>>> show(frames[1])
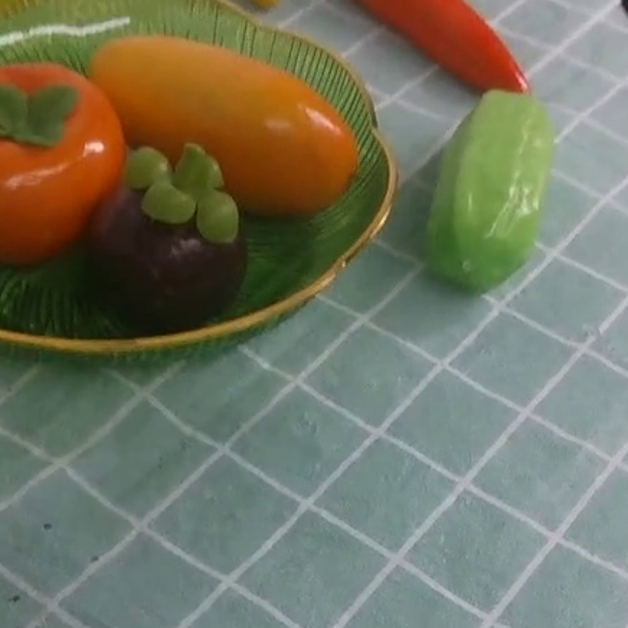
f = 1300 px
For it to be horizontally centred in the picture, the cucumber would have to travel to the left.
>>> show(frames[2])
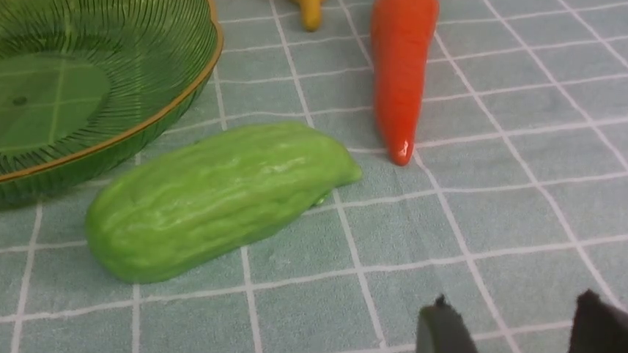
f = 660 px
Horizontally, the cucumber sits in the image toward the left.
